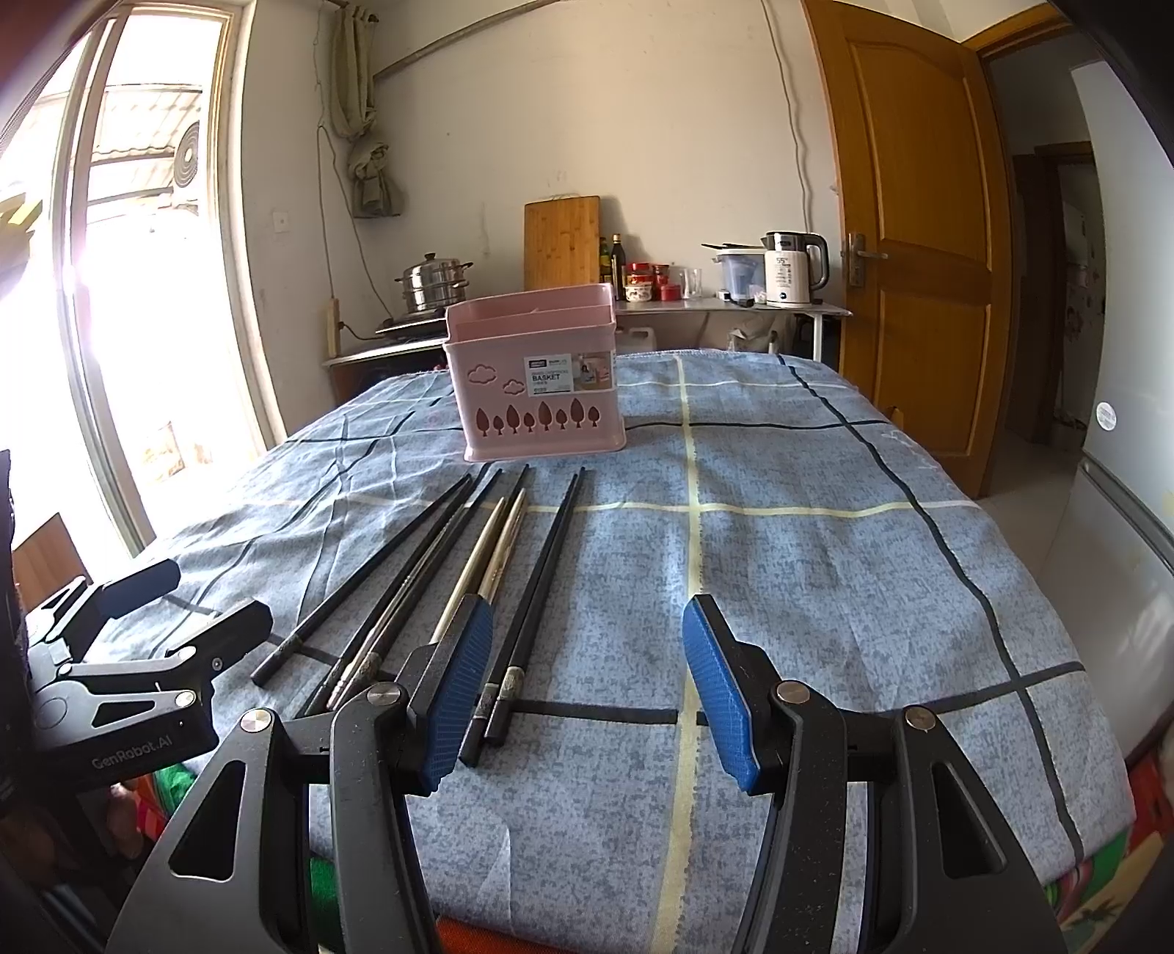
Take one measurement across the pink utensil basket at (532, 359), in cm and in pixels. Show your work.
True size ≈ 13.7 cm
Edges: (454, 381), (614, 366)
Apparent size = √((614 - 454)² + (381 - 366)²) = 161 px
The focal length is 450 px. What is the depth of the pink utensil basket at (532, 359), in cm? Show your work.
Distance = focal length · true size / apparent size = 450 · 13.7 / 161 = 38.3 cm
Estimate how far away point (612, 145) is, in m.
1.380
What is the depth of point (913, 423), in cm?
132.9
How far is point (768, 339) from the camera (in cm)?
149.8
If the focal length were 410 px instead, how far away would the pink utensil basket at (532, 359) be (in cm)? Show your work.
Distance = focal length · true size / apparent size = 410 · 13.7 / 161 = 34.9 cm
